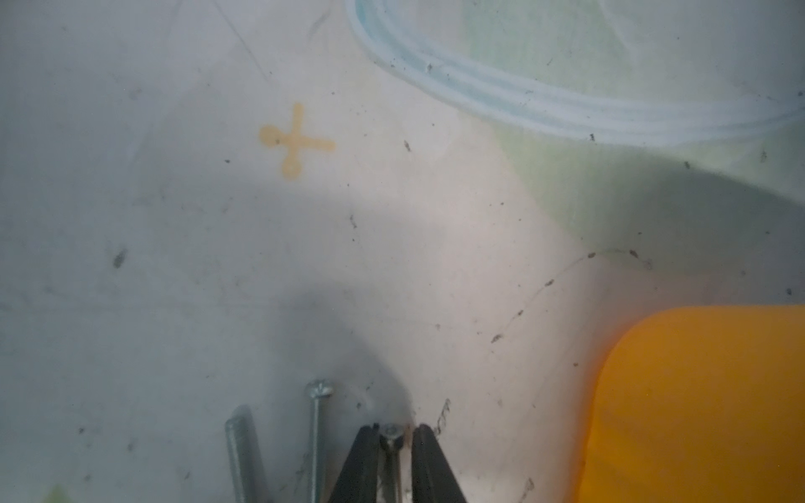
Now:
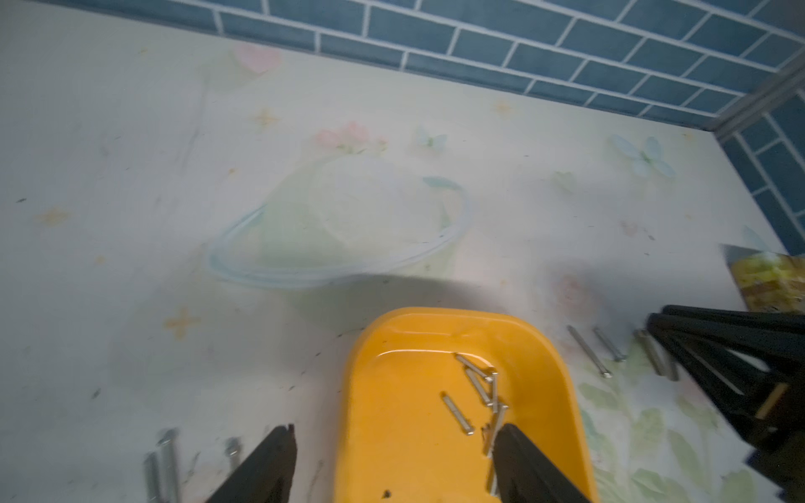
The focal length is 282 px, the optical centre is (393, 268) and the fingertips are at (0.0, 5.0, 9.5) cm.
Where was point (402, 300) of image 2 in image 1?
[710, 219]
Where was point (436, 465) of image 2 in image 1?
out of view
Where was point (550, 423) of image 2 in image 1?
out of view
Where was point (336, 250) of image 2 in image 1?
[611, 62]
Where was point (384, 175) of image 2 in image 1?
out of view
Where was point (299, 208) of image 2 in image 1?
out of view
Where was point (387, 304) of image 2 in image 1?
[682, 221]
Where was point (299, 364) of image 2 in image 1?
[514, 296]
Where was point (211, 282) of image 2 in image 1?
[357, 60]
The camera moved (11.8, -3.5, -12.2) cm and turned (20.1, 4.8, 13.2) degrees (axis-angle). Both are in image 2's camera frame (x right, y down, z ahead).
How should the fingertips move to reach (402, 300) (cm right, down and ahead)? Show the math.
Same point in image 1: (710, 219)
Lens distortion: small
Without the rotation = (710, 219) rotated by (-20.1, -4.8, -13.2) degrees = (645, 257)
Shift in x = 645 - 402 = 243 px
Pixels from centre = 645 - 393 = 252 px
Depth = (focal length * move right - pixels from centre * move ahead) / shift = (282 * 11.8 - 252 * (-12.2)) / 243 = (3327.6 - (-3074.4)) / 243 = 6402 / 243 = 26.3 cm
Right of the camera: about 0.8 cm
Down from the camera: about 2.8 cm
Offset = (right, down, depth) - fingertips = (0.8, 2.8, 26.3) - (0.0, 5.0, 9.5) = (0.8, -2.2, 16.8) cm
Would closing now pinch that exact spot? no
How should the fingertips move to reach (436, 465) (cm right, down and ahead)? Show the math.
Same point in image 1: out of view, so can't triangulate
Depth: about 21.8 cm
Right of the camera: about 3.3 cm
Down from the camera: about 14.2 cm
Offset = (right, down, depth) - fingertips = (3.3, 14.2, 21.8) - (0.0, 5.0, 9.5) = (3.3, 9.2, 12.3) cm
Would closing now pinch that exact spot? no
